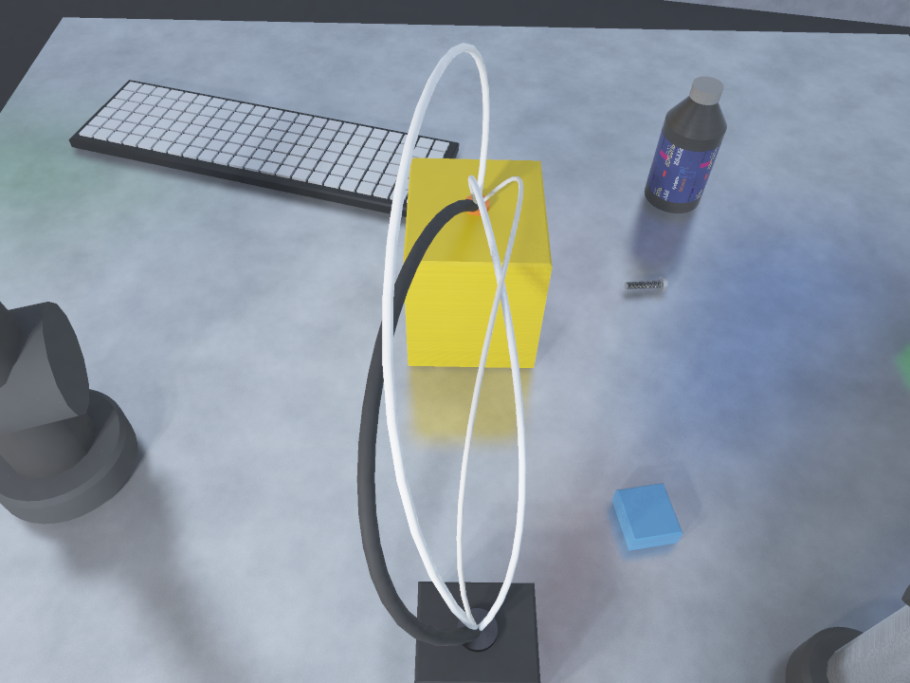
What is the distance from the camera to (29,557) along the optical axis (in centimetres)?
54.4

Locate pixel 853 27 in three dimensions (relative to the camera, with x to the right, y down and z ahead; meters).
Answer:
(1.422, -1.118, 2.579)

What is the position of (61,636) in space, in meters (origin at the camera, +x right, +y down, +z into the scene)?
(-0.278, 0.208, 0.510)

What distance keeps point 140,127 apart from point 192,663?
0.616 metres

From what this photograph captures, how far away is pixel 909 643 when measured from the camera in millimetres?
390

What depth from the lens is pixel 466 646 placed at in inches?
17.80

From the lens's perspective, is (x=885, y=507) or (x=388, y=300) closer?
(x=388, y=300)

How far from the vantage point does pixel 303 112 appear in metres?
0.902

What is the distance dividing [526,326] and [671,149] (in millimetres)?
280

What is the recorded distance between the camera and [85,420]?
0.557 meters

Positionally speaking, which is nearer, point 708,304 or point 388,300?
point 388,300

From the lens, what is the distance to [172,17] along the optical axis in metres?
2.518

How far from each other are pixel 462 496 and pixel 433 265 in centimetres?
23.1

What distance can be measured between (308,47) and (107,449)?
65.5cm

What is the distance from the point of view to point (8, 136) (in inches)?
33.82

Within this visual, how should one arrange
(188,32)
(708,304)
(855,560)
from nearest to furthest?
(855,560) → (708,304) → (188,32)

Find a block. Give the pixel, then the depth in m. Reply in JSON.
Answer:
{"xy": [646, 516], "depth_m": 0.554}

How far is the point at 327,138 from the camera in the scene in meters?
0.843

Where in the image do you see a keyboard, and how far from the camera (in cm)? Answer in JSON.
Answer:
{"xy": [255, 144], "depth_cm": 83.2}
